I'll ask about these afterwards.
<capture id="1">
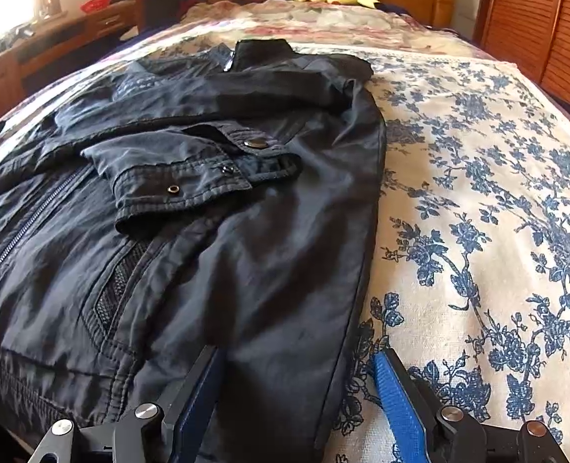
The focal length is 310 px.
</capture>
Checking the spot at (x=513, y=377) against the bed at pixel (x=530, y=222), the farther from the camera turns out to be the bed at pixel (x=530, y=222).
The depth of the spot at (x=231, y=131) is 0.218 m.
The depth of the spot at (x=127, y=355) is 0.111 m.
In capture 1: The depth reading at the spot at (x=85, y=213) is 0.187 m.
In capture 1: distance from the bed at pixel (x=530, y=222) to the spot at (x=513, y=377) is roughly 0.150 m
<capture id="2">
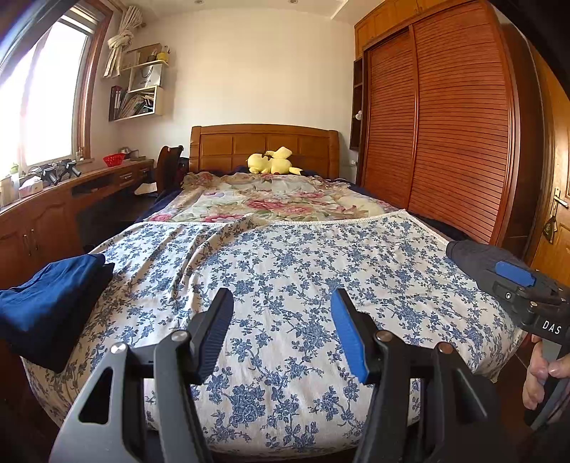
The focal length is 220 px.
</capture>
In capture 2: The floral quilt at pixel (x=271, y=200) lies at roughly 1.324 m from the camera.
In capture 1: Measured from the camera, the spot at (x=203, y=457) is 0.084 m away.
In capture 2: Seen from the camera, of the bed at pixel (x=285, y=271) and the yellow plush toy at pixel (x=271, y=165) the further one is the yellow plush toy.
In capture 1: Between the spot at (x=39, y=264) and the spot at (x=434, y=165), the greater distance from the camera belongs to the spot at (x=434, y=165).
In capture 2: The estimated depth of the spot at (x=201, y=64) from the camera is 1.558 m.
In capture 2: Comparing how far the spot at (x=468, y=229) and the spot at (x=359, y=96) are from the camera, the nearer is the spot at (x=468, y=229).
